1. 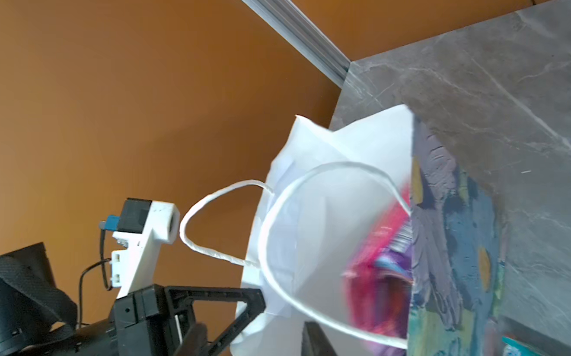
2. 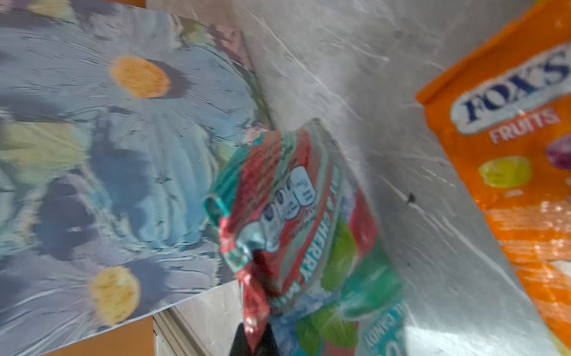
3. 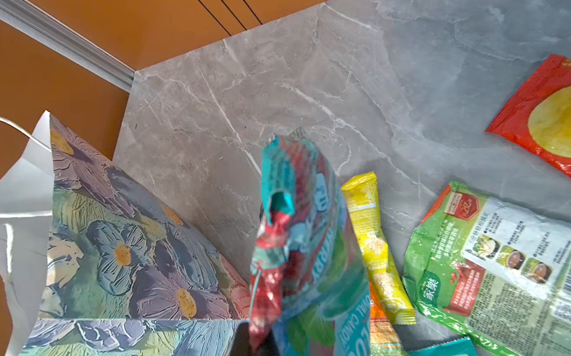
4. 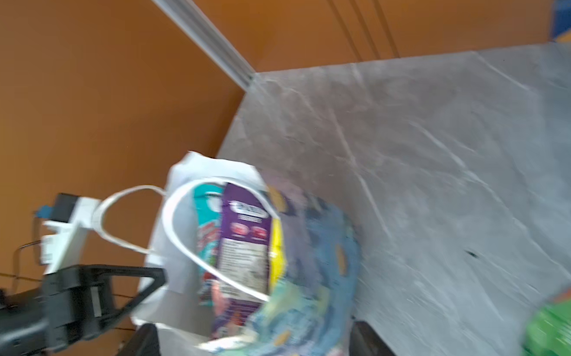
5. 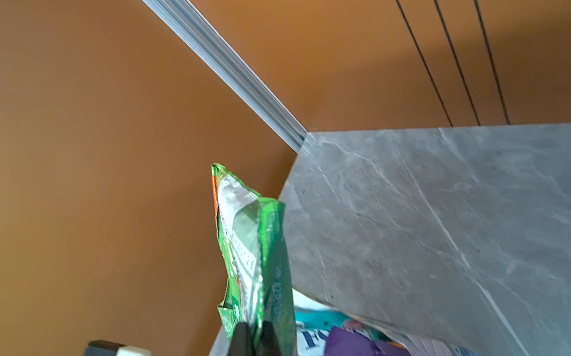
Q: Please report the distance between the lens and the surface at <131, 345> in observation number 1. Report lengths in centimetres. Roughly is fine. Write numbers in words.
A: Eighteen centimetres
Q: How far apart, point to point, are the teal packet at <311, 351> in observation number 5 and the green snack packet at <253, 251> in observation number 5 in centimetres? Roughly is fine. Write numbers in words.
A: Twenty centimetres
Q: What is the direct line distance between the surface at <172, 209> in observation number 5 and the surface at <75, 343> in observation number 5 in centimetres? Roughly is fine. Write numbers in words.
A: Twenty-six centimetres
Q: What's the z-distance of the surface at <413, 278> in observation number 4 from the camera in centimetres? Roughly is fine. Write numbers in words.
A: Forty-one centimetres
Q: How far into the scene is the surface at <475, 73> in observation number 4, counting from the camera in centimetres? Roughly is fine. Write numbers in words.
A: Forty-eight centimetres
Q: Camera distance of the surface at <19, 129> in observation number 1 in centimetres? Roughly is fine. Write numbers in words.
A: Thirty-seven centimetres
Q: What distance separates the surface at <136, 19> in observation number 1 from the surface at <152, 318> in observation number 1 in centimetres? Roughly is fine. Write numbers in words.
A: Forty-four centimetres
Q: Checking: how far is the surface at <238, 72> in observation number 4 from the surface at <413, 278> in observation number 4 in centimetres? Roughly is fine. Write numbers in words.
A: Sixty-four centimetres
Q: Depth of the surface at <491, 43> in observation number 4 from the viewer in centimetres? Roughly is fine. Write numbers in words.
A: Forty-seven centimetres
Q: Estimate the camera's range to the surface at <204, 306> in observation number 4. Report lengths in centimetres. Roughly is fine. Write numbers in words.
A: Thirty-four centimetres
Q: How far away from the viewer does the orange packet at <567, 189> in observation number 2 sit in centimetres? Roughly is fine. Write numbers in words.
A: Ten centimetres
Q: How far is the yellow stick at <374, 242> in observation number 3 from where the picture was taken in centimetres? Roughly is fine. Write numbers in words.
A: Thirty-one centimetres
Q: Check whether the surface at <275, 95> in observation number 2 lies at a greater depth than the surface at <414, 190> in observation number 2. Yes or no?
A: Yes
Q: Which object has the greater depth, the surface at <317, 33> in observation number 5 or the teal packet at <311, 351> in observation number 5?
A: The surface at <317, 33> in observation number 5
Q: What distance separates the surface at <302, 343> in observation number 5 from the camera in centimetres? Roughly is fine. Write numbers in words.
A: Twenty-seven centimetres
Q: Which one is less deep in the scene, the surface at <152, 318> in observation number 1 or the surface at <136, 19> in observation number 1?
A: The surface at <152, 318> in observation number 1
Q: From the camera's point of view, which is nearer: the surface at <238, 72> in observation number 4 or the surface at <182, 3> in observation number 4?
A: The surface at <182, 3> in observation number 4
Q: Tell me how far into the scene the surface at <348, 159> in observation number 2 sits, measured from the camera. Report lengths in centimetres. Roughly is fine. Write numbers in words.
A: Twenty-one centimetres
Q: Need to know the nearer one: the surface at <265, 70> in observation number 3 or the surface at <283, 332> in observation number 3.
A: The surface at <283, 332> in observation number 3
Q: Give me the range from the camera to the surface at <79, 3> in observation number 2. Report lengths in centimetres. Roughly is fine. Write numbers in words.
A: Eighteen centimetres
